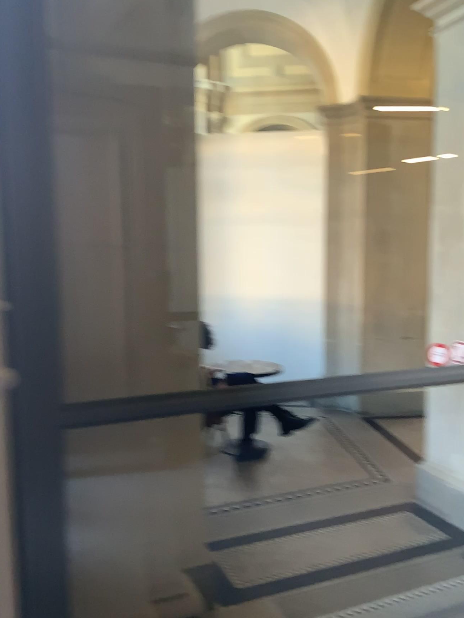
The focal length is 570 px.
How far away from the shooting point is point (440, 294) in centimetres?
363

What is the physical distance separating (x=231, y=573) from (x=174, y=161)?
2.09 metres

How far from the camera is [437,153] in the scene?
11.7ft

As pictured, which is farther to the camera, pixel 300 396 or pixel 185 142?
pixel 185 142

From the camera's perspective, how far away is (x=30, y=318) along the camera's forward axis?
1731 millimetres

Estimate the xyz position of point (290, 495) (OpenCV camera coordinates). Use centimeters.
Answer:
(40, 129, 391)

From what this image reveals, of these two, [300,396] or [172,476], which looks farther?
[172,476]

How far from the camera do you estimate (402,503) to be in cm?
378

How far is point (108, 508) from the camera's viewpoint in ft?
6.95

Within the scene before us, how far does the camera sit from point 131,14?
2.11 meters

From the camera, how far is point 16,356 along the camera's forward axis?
1662mm

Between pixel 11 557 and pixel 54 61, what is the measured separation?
1701 mm

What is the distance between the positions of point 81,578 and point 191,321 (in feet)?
3.62

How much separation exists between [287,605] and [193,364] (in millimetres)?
1246

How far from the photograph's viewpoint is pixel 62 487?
1.82m

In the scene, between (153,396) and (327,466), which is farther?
(327,466)

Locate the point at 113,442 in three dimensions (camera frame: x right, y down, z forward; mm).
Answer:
(-444, 500, 2134)

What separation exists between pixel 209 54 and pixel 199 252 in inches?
34.7

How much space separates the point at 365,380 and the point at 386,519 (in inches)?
66.8

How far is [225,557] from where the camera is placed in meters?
3.11

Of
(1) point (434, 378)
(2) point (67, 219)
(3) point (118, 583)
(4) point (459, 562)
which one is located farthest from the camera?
(4) point (459, 562)

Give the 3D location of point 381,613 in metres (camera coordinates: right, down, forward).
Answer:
(0.69, 1.42, 2.62)

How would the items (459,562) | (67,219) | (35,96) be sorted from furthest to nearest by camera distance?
1. (459,562)
2. (67,219)
3. (35,96)
